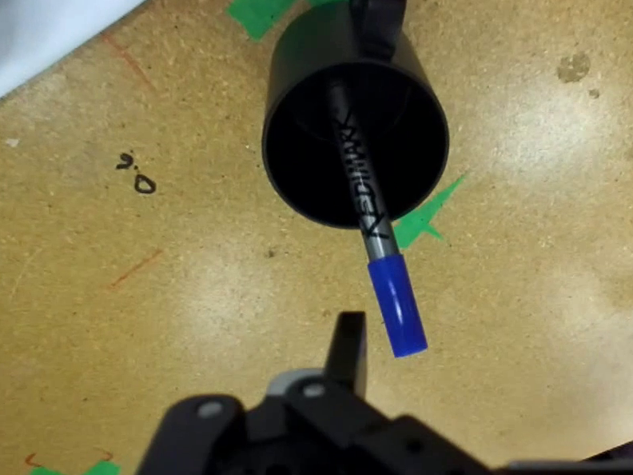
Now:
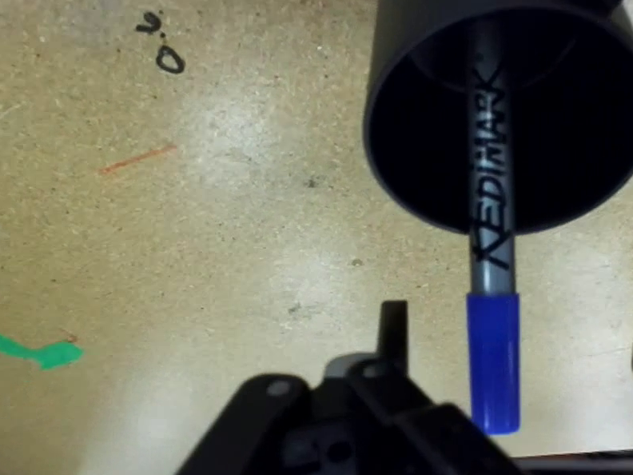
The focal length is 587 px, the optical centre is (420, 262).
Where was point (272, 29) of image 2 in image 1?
[211, 143]
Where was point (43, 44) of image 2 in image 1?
[53, 197]
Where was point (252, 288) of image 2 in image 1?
[249, 362]
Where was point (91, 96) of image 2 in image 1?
[92, 227]
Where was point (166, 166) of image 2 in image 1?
[158, 269]
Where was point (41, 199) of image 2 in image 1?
[66, 325]
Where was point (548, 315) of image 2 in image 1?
[499, 320]
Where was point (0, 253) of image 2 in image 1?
[39, 384]
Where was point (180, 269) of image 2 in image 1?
[186, 360]
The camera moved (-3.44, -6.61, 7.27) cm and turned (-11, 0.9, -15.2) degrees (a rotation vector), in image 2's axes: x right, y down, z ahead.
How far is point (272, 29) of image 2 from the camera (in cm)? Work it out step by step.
Match in image 1: (211, 143)
Lens distortion: small
With the camera's turn undone = (211, 143) rotated by (11, -0.9, 15.2) degrees = (243, -38)
Shift in y = -38 - 29 = -67 px
Pixels from centre = -38 - 262 = -300 px
Depth = (focal length × move down - pixels from centre × move ahead) / shift = (587 × (-6.61) - (-300) × 7.27) / (-67) = (-3880.07 - (-2181)) / (-67) = -1699.07 / (-67) = 25.4 cm
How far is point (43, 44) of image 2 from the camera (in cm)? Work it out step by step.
Match in image 1: (53, 197)
Lens distortion: small
With the camera's turn undone = (53, 197) rotated by (11, -0.9, 15.2) degrees = (66, -25)
Shift in y = -25 - 44 = -69 px
Pixels from centre = -25 - 262 = -287 px
Depth = (focal length × move down - pixels from centre × move ahead) / shift = (587 × (-6.61) - (-287) × 7.27) / (-69) = (-3880.07 - (-2086.49)) / (-69) = -1793.58 / (-69) = 26.0 cm
